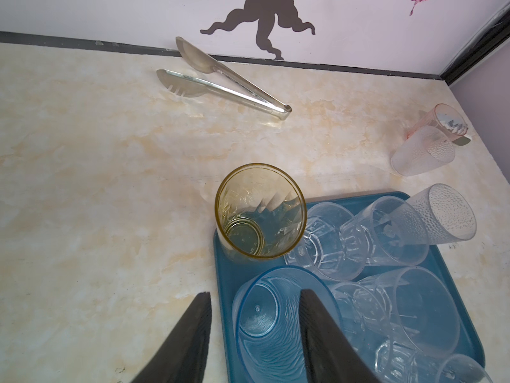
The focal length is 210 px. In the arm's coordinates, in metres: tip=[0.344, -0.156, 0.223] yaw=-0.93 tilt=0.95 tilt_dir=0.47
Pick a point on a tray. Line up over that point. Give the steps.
Tray: pixel (234, 274)
Going straight down, the gripper lands at: (217, 300)
Gap right in the image: about 0.020 m
Gap up in the image: about 0.029 m
Image right, in the arm's axes = (cos(yaw), sin(yaw)) = (cos(-0.93), sin(-0.93)) = (0.598, -0.802)
Image up, in the arm's axes = (-sin(yaw), cos(yaw)) = (0.802, 0.598)
Move = gap right * image right + gap up * image up = 0.020 * (0.598, -0.802) + 0.029 * (0.802, 0.598) = (0.035, 0.001) m
Goal = tip + move = (0.344, -0.156) + (0.035, 0.001) = (0.379, -0.155) m
Length of the move = sqrt(0.035^2 + 0.001^2) = 0.035 m
Lined up already (within 0.02 m)? 0.035 >= 0.02, so no
